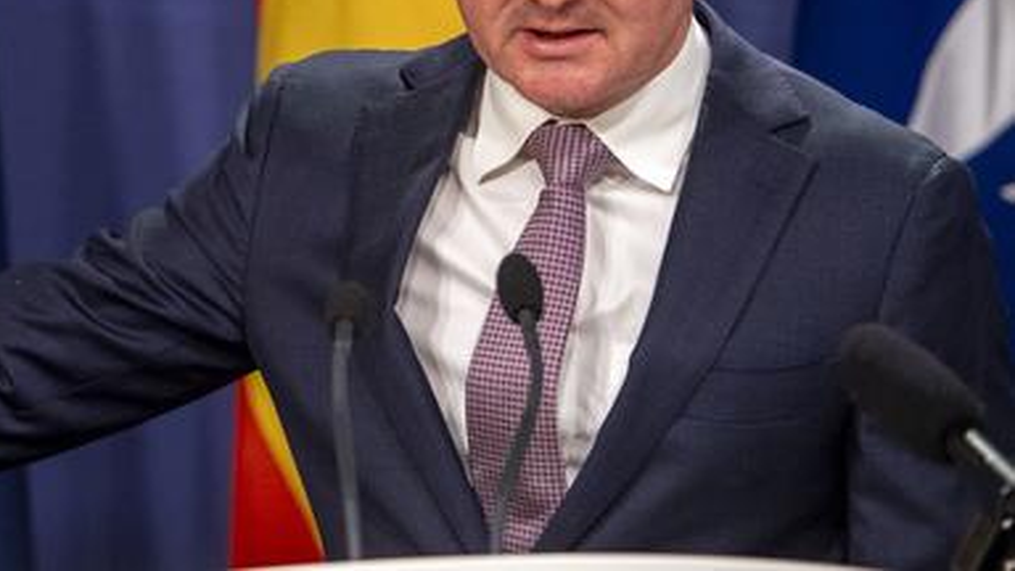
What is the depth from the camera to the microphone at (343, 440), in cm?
408.0
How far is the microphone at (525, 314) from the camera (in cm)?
406.8
